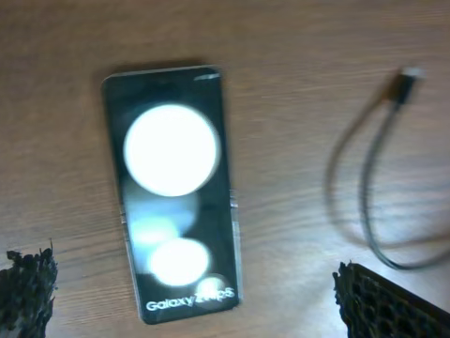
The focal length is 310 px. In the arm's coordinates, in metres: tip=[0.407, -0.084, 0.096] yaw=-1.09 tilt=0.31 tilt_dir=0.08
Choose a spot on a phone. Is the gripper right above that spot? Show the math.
Phone: at (165, 116)
Going straight down, the gripper lands at: (180, 197)
Error right in the picture ≈ -0.009 m
Error up in the picture ≈ 0.050 m
Picture right, in the arm's axes = (cos(yaw), sin(yaw)) = (cos(-1.09), sin(-1.09)) = (0.462, -0.887)
Picture up, in the arm's axes = (-sin(yaw), cos(yaw)) = (0.887, 0.462)
Move = error right × picture right + error up × picture up = -0.009 × (0.462, -0.887) + 0.050 × (0.887, 0.462) = (0.040, 0.031) m
Target = tip + move = (0.407, -0.084) + (0.040, 0.031) = (0.447, -0.053) m
Length of the move = √(0.040² + 0.031²) = 0.051 m
Lined up (within 0.02 m)? 0.051 ≥ 0.02, so no
